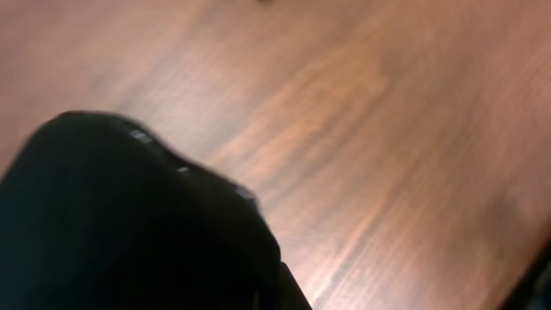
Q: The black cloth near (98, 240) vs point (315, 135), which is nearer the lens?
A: The black cloth near (98, 240), it seems.
